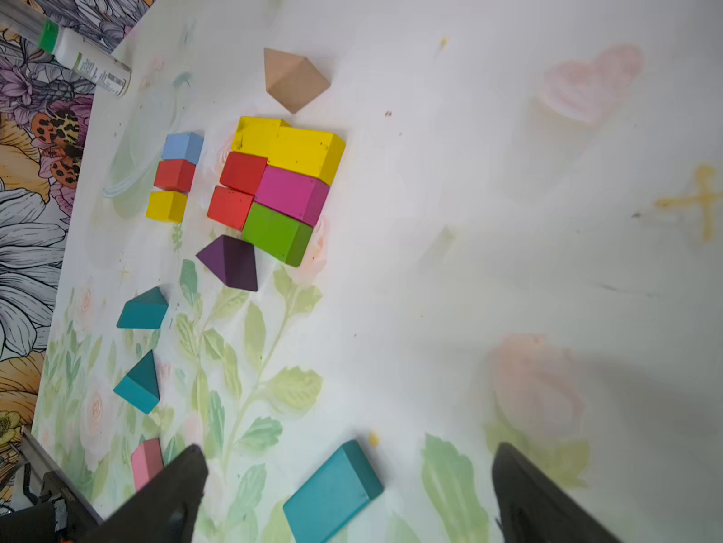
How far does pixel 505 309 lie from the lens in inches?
5.92

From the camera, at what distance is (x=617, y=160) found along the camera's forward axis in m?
0.139

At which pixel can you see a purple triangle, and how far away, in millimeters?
(230,263), 238 millimeters

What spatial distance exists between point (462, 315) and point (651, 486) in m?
0.089

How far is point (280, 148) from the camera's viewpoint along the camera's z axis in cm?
24.3

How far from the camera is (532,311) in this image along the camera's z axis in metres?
0.145

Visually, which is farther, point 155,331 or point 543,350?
point 155,331

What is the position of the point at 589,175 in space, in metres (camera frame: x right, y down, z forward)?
(0.102, -0.040, 0.143)

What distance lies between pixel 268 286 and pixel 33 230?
2.192ft

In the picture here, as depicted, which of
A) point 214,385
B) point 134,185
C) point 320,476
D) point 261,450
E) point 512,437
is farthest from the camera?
point 134,185

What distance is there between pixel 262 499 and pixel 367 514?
89 millimetres

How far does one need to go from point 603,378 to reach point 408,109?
0.558ft

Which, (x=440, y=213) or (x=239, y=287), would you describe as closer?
(x=440, y=213)

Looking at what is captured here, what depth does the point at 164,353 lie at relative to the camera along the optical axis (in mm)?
315

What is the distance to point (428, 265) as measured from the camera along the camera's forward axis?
0.574 feet

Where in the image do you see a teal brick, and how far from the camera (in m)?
(329, 494), 0.166 m

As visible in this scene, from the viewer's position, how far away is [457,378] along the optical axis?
156 millimetres

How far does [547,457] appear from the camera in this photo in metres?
0.132

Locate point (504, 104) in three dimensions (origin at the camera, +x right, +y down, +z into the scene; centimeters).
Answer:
(7.5, -8.2, 16.9)
